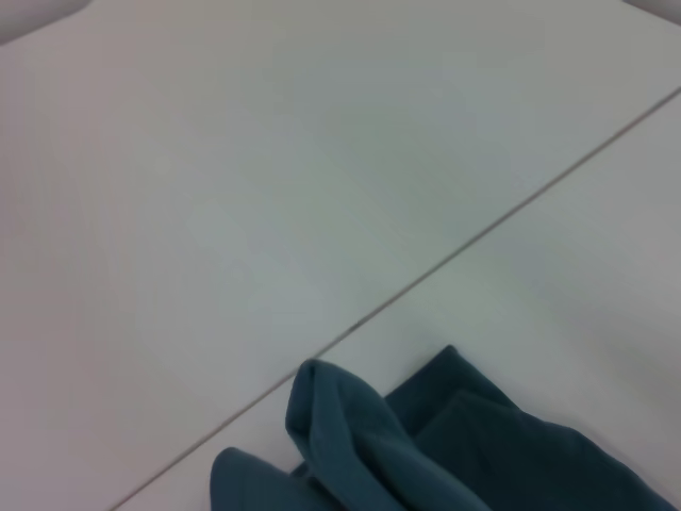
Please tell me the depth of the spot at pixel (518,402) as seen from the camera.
Approximately 403 mm.

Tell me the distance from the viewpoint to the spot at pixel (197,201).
Around 544 mm.

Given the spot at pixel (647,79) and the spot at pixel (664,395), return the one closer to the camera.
The spot at pixel (664,395), it seems.

